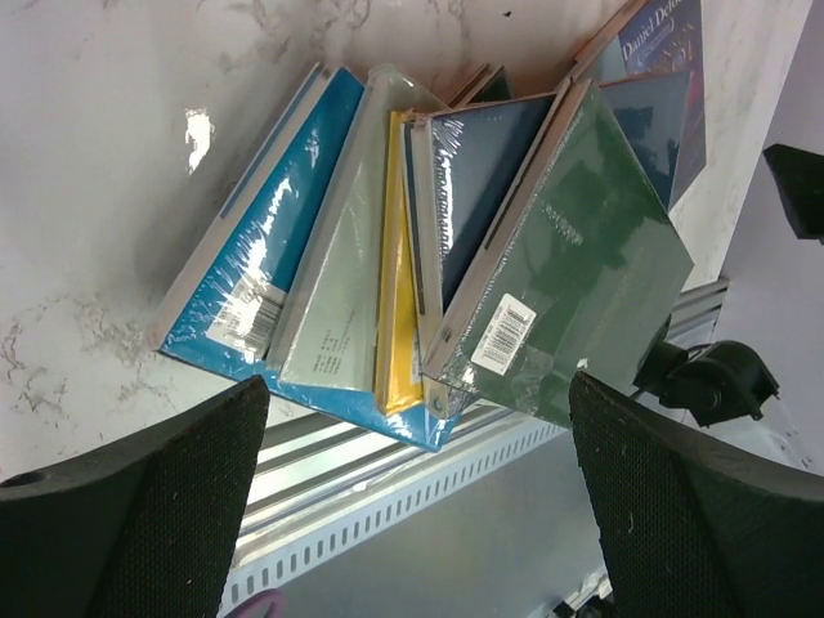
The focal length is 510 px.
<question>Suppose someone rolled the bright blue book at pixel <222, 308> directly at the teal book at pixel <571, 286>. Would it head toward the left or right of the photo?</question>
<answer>right</answer>
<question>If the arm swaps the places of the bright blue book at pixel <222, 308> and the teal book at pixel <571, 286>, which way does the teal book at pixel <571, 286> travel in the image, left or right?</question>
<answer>left</answer>
